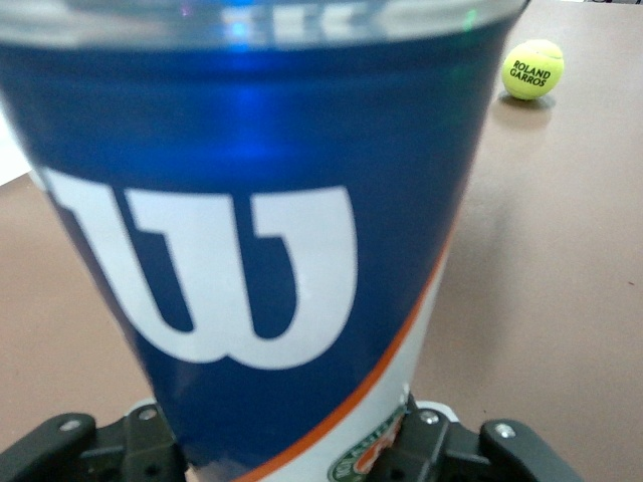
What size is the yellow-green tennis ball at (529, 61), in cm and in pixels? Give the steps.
Real size ≈ 6.4 cm
Edge pixels: (521, 44), (545, 93)
Size in pixels = √((545 − 521)² + (93 − 44)²) = 55 px
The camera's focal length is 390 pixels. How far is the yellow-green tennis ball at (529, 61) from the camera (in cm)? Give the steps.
Depth = focal length × real size ÷ size in pixels = 390 × 6.4 ÷ 55 = 45.4 cm
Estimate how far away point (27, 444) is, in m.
0.10
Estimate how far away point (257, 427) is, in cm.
7.9
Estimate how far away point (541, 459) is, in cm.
9.4
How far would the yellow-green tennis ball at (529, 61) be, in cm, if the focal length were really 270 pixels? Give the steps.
Depth = focal length × real size ÷ size in pixels = 270 × 6.4 ÷ 55 = 31.4 cm
